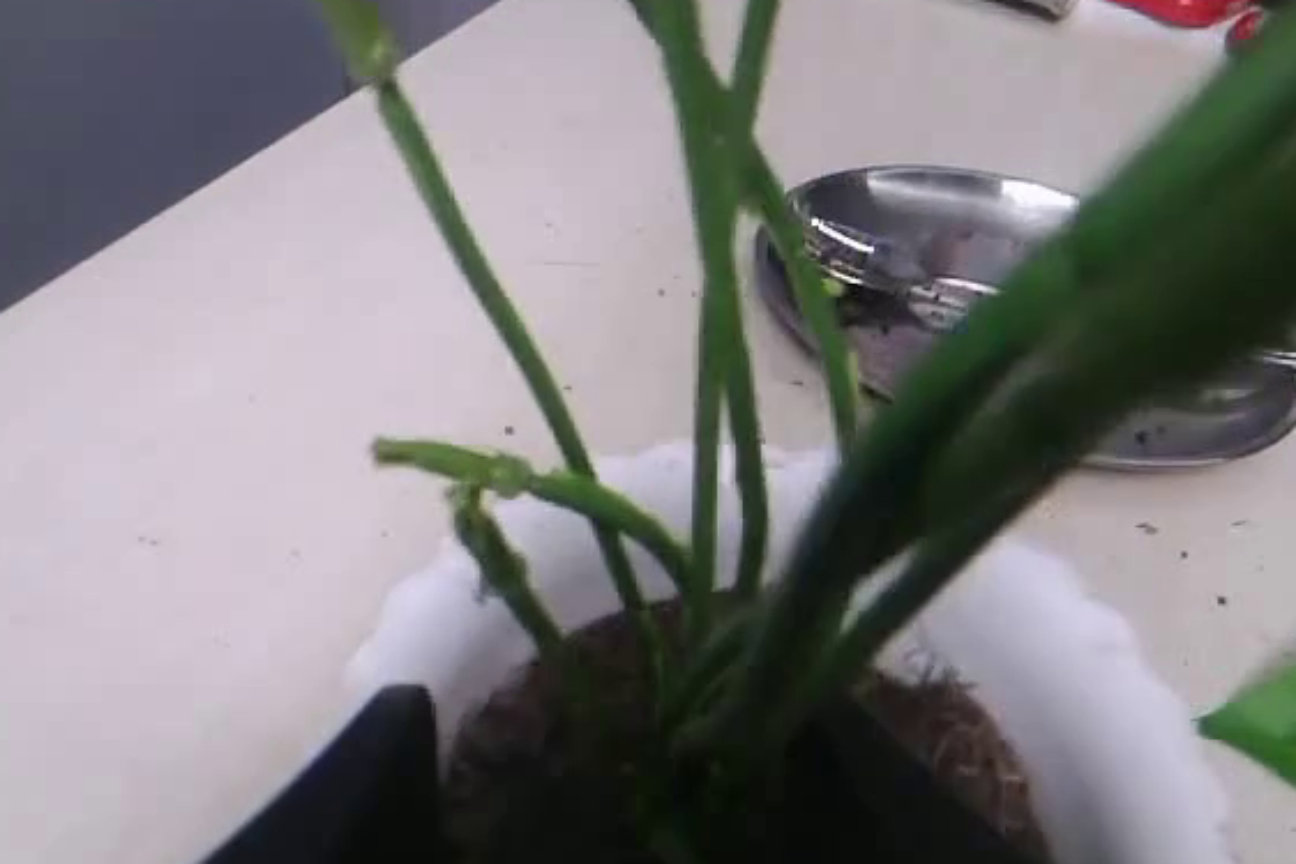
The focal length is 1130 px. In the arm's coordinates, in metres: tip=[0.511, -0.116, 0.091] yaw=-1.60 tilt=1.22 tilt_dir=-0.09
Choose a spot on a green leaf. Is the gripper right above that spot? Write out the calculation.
Green leaf: at (1278, 720)
Going straight down, the gripper lands: below the picture
Gap right in the picture ≈ 0.192 m
Gap up in the picture ≈ 0.110 m
Picture right, in the arm's axes = (cos(yaw), sin(yaw)) = (cos(-1.60), sin(-1.60)) = (-0.029, -1.000)
Picture up, in the arm's axes = (-sin(yaw), cos(yaw)) = (1.000, -0.029)
Move = gap right × picture right + gap up × picture up = 0.192 × (-0.029, -1.000) + 0.110 × (1.000, -0.029) = (0.104, -0.195) m
New position = tip + move = (0.511, -0.116) + (0.104, -0.195) = (0.615, -0.311) m
Distance to move = √(0.104² + (-0.195)²) = 0.221 m
Lined up (within 0.02 m)? 0.221 ≥ 0.02, so no
